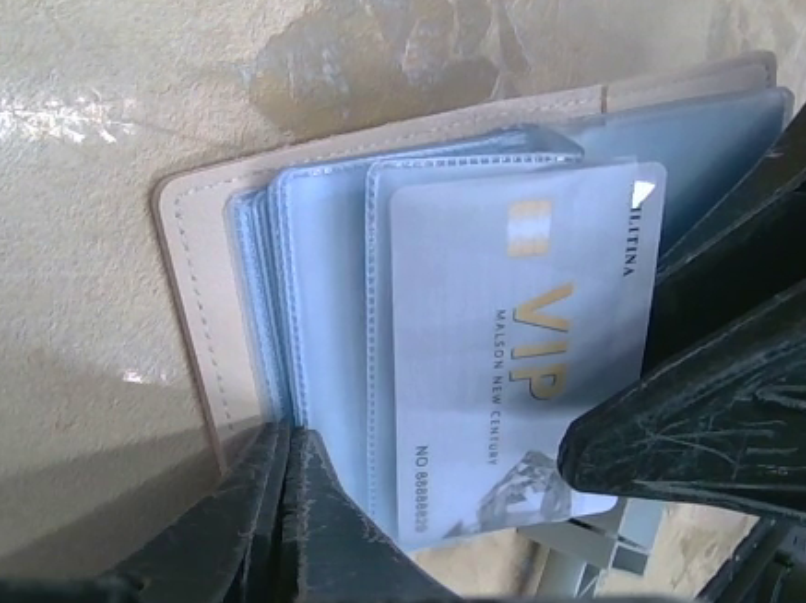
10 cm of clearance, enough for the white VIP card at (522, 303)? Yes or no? yes
